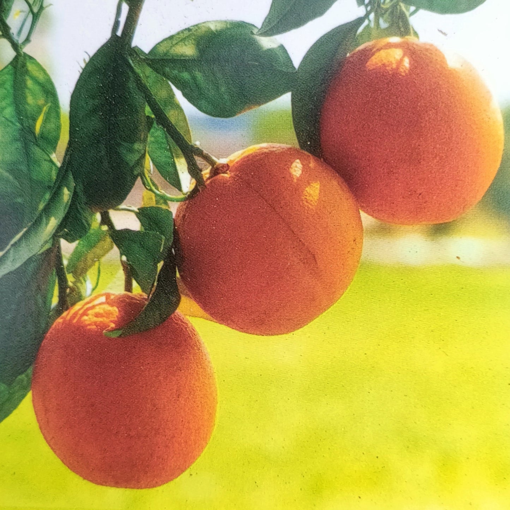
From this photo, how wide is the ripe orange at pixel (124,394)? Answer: ~0.074 m
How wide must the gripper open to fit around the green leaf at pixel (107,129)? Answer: ~0.030 m
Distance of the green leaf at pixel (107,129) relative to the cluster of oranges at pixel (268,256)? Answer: ~0.081 m
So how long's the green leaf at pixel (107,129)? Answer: ~0.069 m
